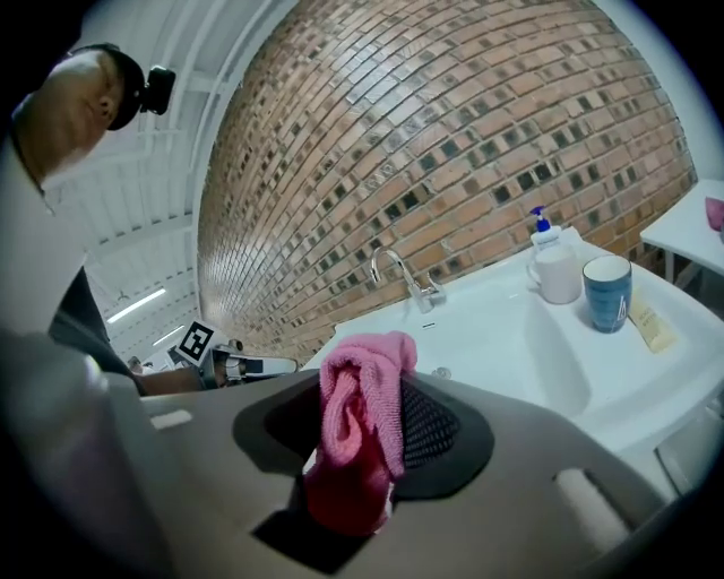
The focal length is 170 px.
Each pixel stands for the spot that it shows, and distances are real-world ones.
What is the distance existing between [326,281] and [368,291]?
22.2 centimetres

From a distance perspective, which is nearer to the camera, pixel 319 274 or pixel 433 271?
pixel 433 271

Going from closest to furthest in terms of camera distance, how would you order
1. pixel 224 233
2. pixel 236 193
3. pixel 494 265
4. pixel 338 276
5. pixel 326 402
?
pixel 326 402
pixel 494 265
pixel 338 276
pixel 236 193
pixel 224 233

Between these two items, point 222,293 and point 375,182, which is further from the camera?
point 222,293

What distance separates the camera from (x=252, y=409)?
46 millimetres

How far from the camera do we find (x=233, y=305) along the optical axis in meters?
1.728

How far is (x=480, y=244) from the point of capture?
1.466 ft

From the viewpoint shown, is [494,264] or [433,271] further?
[433,271]

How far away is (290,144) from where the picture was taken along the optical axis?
1.910 ft

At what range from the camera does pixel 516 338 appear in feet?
1.122

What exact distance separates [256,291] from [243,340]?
1.514 metres

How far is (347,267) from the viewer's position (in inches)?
28.06

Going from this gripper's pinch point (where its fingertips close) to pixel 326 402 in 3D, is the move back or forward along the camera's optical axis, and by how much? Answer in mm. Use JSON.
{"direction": "back", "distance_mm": 30}

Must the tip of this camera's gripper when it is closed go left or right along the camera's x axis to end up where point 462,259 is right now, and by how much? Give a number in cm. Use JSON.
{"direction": "right", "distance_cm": 31.4}

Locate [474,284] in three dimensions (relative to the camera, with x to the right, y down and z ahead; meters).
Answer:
(0.340, -0.008, 0.474)

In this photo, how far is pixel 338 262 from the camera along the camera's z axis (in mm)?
726

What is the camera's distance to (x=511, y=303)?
0.352 meters

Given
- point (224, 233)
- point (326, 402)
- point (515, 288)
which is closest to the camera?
point (326, 402)

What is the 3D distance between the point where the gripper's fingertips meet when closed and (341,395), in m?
0.031

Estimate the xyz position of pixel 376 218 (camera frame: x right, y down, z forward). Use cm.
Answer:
(4.2, -23.7, 57.0)

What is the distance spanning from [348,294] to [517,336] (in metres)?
0.638

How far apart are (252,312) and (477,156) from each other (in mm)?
1873

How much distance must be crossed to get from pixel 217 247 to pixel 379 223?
1.676m

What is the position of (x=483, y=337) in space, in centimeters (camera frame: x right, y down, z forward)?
(32.6, 13.8, 40.2)

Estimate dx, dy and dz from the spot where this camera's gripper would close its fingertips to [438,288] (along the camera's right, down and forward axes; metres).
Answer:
(0.227, -0.047, 0.377)

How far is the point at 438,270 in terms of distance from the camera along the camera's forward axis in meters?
0.543

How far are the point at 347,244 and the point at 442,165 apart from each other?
0.430 m
